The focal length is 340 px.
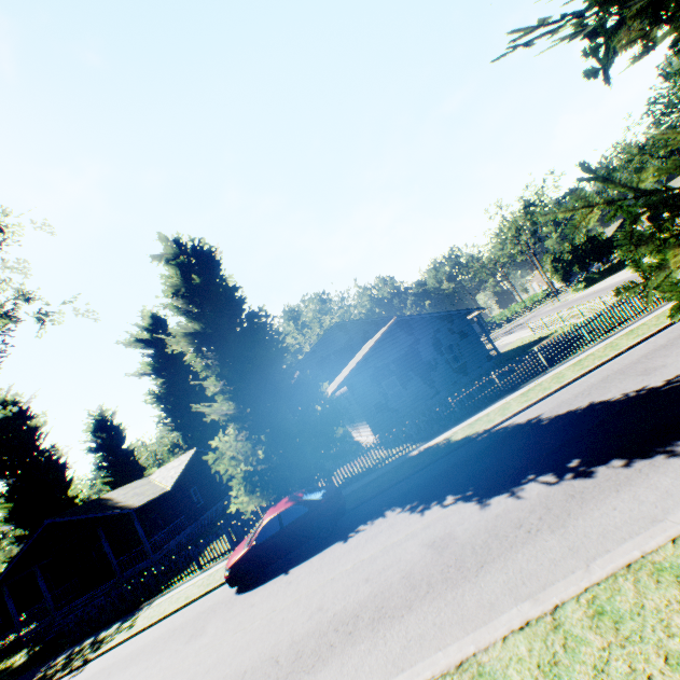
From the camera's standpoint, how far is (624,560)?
4.81 m

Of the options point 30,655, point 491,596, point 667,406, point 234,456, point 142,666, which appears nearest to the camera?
point 491,596

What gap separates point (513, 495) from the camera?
322 inches

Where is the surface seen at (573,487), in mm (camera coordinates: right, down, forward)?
(4870, 3083, 7176)

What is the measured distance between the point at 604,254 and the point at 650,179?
189 ft

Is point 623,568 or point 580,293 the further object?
point 580,293

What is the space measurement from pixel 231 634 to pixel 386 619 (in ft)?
17.8

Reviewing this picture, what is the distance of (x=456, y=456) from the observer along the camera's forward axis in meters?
12.8

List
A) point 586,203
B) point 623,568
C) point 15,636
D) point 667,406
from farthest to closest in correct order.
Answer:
1. point 15,636
2. point 667,406
3. point 623,568
4. point 586,203

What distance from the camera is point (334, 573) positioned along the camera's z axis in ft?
30.7

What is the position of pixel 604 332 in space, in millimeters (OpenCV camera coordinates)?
(13118, -366, 17107)

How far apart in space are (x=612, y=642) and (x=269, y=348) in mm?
15787

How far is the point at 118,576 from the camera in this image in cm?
2290

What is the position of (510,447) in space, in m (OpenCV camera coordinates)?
(5.36, 3.40, 10.86)

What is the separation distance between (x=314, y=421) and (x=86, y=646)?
14.1 meters

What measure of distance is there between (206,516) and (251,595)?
74.5ft

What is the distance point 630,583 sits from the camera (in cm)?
445

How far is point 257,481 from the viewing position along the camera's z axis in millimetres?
15301

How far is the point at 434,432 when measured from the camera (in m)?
17.1

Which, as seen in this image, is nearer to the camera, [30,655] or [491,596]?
[491,596]

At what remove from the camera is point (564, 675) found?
3.88 meters

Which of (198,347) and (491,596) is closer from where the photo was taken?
(491,596)

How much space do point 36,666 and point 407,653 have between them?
75.9 feet
